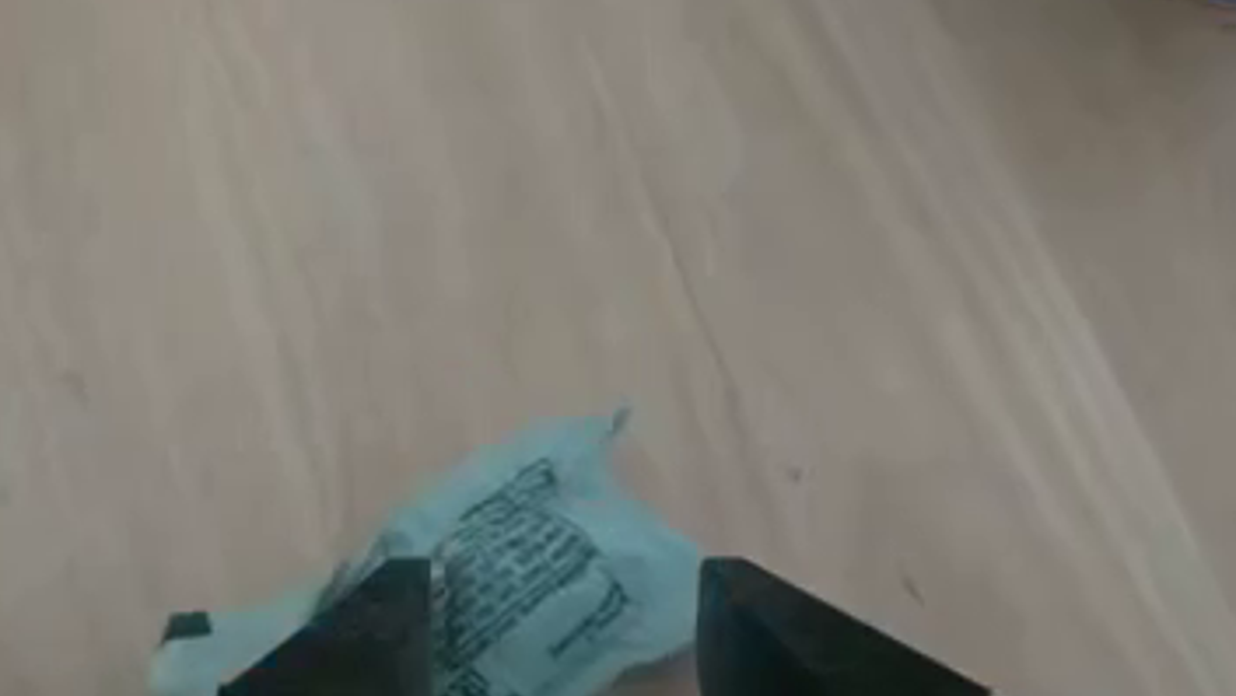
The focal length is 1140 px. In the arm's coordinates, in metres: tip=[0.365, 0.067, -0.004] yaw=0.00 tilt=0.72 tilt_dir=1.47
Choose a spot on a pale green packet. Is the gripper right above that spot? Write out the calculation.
Pale green packet: pixel (516, 585)
Going straight down, the gripper lands at: (559, 605)
Error right in the picture ≈ -0.005 m
Error up in the picture ≈ 0.002 m
Picture right, in the arm's axes = (cos(yaw), sin(yaw)) = (cos(0.00), sin(0.00)) = (1.000, 0.000)
Picture up, in the arm's axes = (-sin(yaw), cos(yaw)) = (0.000, 1.000)
Move = error right × picture right + error up × picture up = -0.005 × (1.000, 0.000) + 0.002 × (0.000, 1.000) = (-0.005, 0.002) m
New position = tip + move = (0.365, 0.067) + (-0.005, 0.002) = (0.360, 0.069) m
Length of the move = √((-0.005)² + 0.002²) = 0.005 m
Lined up (within 0.02 m)? 0.005 < 0.02, so yes
